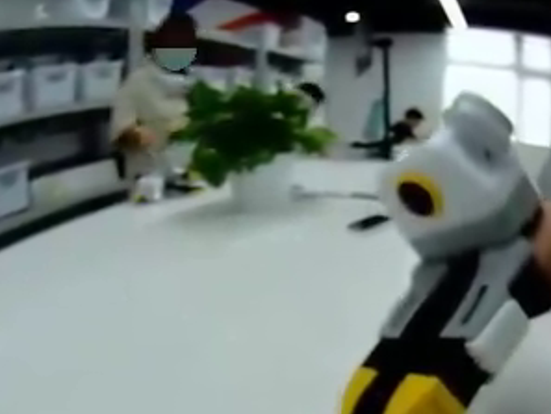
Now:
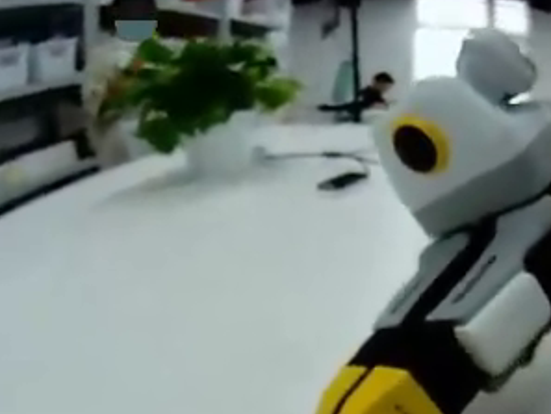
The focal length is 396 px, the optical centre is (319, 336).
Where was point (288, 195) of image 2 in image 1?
[321, 232]
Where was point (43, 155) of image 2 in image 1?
[85, 170]
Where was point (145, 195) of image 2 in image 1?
[195, 223]
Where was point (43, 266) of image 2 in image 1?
[112, 277]
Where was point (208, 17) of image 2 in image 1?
[246, 47]
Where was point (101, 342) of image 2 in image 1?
[177, 338]
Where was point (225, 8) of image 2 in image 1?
[262, 39]
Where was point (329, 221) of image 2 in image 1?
[356, 257]
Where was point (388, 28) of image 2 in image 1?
[420, 64]
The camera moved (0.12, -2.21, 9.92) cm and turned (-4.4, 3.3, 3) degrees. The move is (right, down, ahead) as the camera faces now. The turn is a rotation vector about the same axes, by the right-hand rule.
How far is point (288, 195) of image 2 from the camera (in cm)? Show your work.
Match in image 1: (321, 232)
Lens distortion: too large to triangulate
Estimated depth ≈ 55.5 cm
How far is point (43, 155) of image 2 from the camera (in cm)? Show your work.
Match in image 1: (85, 170)
Lens distortion: too large to triangulate
Estimated depth ≈ 181.6 cm
